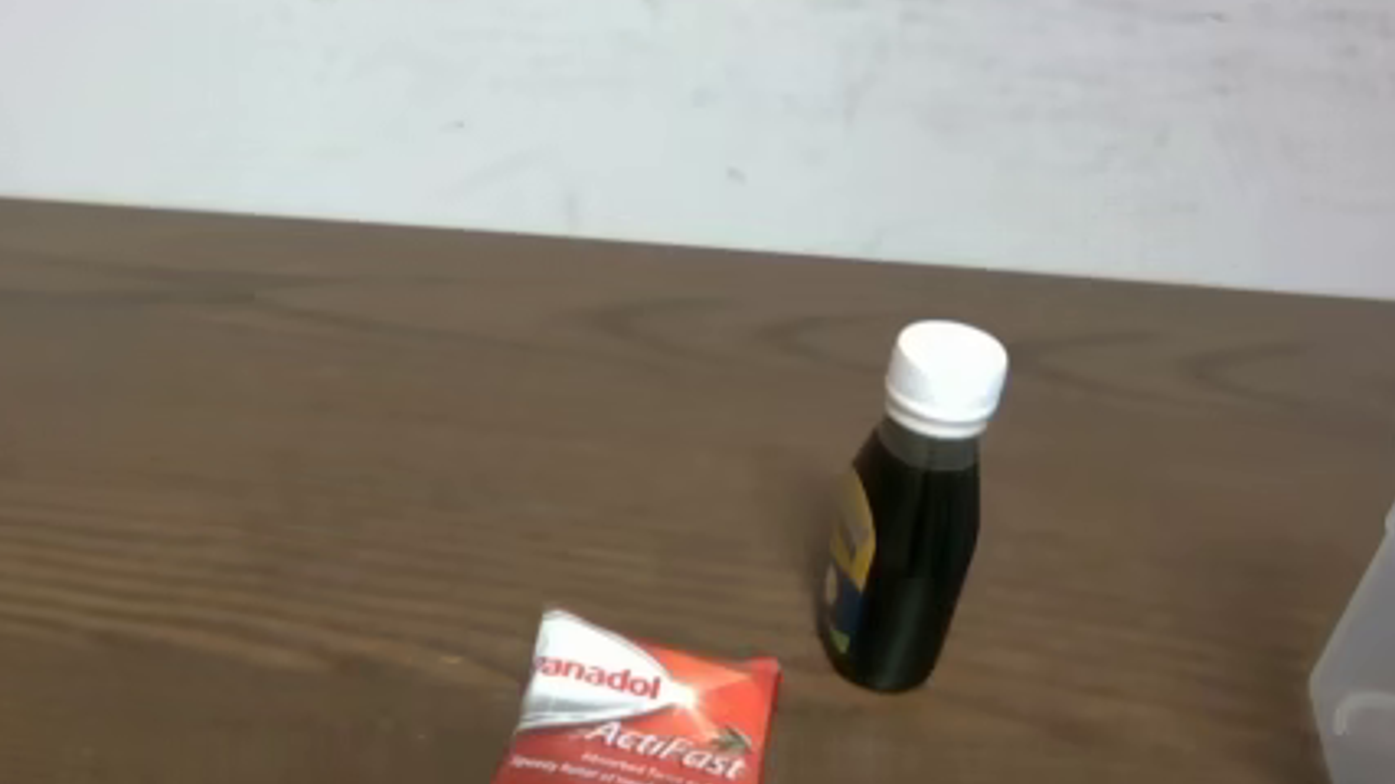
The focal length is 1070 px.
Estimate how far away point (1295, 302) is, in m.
0.569
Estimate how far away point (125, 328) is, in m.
0.501
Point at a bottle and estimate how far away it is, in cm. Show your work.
Pixel: (906, 524)
Endpoints: (840, 490), (978, 520)
Size in pixels = √((978 − 840)² + (520 − 490)²) = 141 px
True size ≈ 3.8 cm
Distance = focal length × true size / size in pixels = 1070 × 3.8 / 141 = 28.8 cm
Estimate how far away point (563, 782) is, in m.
0.253
